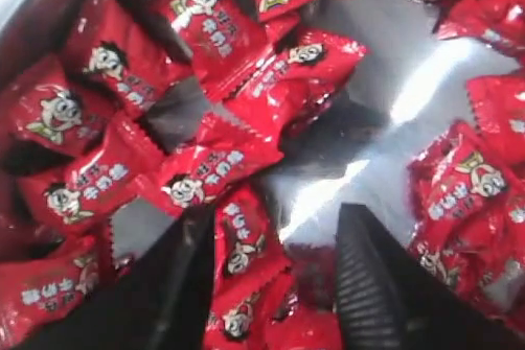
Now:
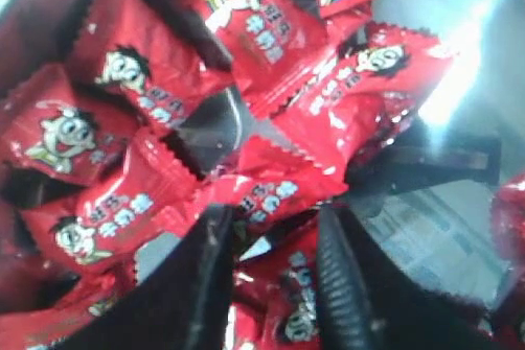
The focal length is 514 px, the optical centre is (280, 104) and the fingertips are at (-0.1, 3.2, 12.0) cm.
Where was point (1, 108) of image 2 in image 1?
[10, 89]
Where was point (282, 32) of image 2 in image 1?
[231, 33]
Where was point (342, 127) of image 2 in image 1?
[276, 105]
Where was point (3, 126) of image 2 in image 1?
[10, 105]
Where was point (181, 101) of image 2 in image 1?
[151, 87]
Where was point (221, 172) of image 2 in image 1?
[183, 148]
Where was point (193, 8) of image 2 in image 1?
[161, 14]
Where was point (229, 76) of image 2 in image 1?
[189, 68]
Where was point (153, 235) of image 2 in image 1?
[128, 199]
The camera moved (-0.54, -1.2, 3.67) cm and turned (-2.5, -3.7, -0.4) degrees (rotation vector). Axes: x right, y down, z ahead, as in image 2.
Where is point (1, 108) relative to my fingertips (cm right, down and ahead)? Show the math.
In image 1: (10, 89)
Lens distortion: small
Without the rotation = (10, 89) rotated by (2.5, 3.7, 0.4) degrees = (51, 66)
Shift in x = 51 − 1 = 50 px
Pixels from centre = 51 − 280 = -229 px
Depth = (focal length × move right − pixels from centre × move ahead) / shift = (514 × (-0.54) − (-229) × 3.67) / 50 = (-277.56 − (-840.43)) / 50 = 562.87 / 50 = 11.3 cm
Right of the camera = (x − centre x) × depth / focal length = (1 − 280) × 11.3 / 514 = -6.1 cm
Down from the camera = (y − centre y) × depth / focal length = (108 − 104) × 11.3 / 514 = 0.1 cm
Offset = (right, down, depth) − fingertips = (-6.1, 0.1, 11.3) − (-0.1, 3.2, 12.0) = (-6.0, -3.1, -0.7) cm
Is that point where the fingertips would close? no
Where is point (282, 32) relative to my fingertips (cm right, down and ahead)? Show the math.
In image 1: (231, 33)
Lens distortion: small
Without the rotation = (231, 33) rotated by (2.5, 3.7, 0.4) degrees = (265, 10)
Shift in y = 10 − 32 = -22 px
Pixels from centre = 10 − 104 = -94 px
Depth = (focal length × move down − pixels from centre × move ahead) / shift = (514 × (-1.2) − (-94) × 3.67) / (-22) = (-616.8 − (-344.98)) / (-22) = -271.82 / (-22) = 12.4 cm
Right of the camera = (x − centre x) × depth / focal length = (282 − 280) × 12.4 / 514 = 0.0 cm
Down from the camera = (y − centre y) × depth / focal length = (32 − 104) × 12.4 / 514 = -1.7 cm
Offset = (right, down, depth) − fingertips = (0.0, -1.7, 12.4) − (-0.1, 3.2, 12.0) = (0.1, -4.9, 0.4) cm
Is that point where the fingertips would close? no
